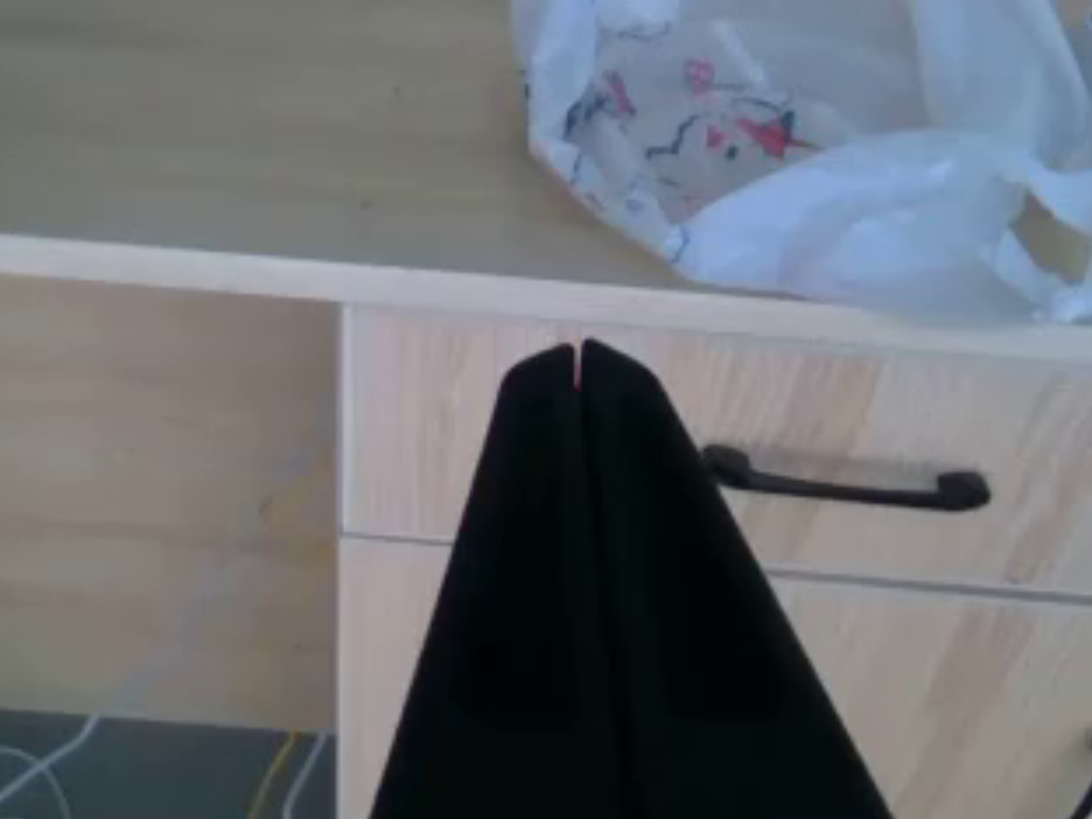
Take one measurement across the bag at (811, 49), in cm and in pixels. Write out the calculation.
True size ≈ 25.7 cm
Endpoints: (516, 49), (1072, 49)
Size in the image = 1072 - 516 = 556 px
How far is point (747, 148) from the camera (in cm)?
56.5
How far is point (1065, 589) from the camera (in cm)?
55.6
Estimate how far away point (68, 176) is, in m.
0.478
